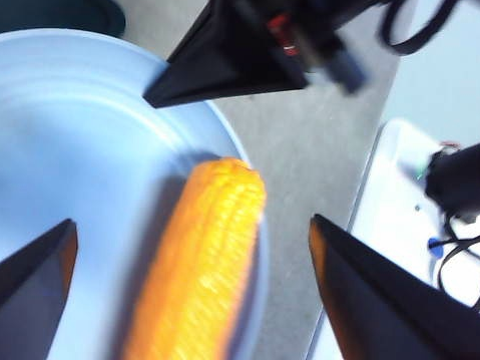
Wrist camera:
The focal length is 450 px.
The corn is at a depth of 21.3 centimeters.
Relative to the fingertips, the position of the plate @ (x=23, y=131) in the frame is higher.
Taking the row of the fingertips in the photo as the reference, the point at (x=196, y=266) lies below it.
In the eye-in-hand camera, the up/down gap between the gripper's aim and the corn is 8.2 centimeters down.
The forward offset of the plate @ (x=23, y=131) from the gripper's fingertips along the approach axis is 11.0 centimeters.
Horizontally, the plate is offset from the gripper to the left.
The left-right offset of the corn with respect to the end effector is 0.3 centimeters left.
